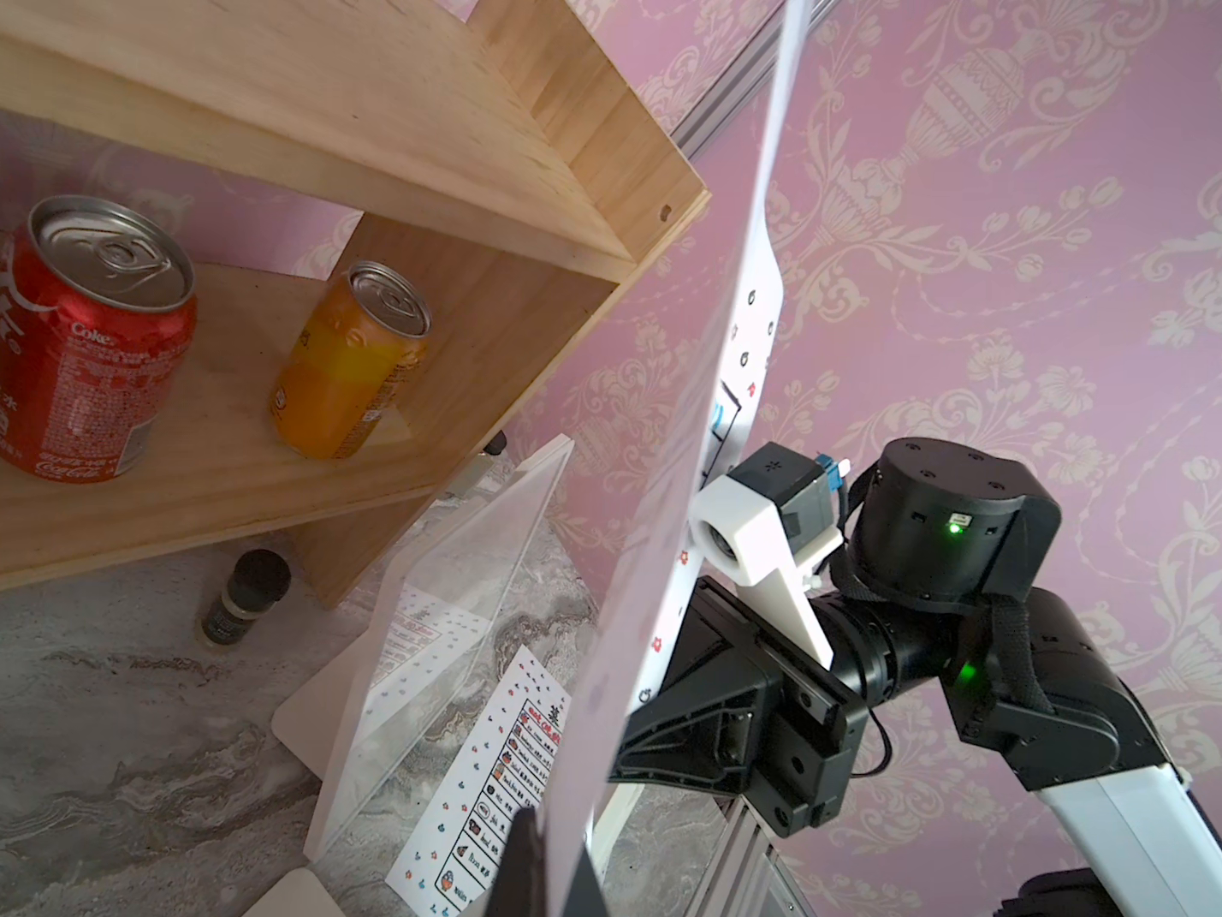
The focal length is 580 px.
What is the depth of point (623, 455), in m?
0.872
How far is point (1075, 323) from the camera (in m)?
0.574
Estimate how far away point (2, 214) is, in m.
0.370
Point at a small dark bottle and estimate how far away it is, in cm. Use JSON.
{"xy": [257, 583], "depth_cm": 43.6}
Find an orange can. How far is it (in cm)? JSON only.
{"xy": [359, 351], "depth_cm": 32.2}
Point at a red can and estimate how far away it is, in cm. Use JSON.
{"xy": [97, 305], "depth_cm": 21.3}
